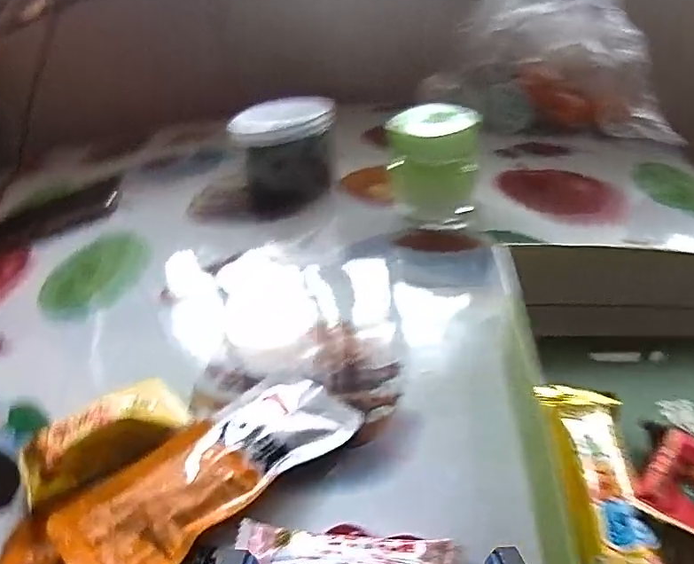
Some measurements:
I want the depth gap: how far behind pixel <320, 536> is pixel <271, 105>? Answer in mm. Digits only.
245
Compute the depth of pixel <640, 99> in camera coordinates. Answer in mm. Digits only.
409
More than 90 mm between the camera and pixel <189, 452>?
yes
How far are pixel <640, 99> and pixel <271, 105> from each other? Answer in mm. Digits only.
304
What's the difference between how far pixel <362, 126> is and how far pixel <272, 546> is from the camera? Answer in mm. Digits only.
365
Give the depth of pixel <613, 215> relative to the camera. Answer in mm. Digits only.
339
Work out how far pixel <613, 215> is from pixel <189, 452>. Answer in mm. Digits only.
302
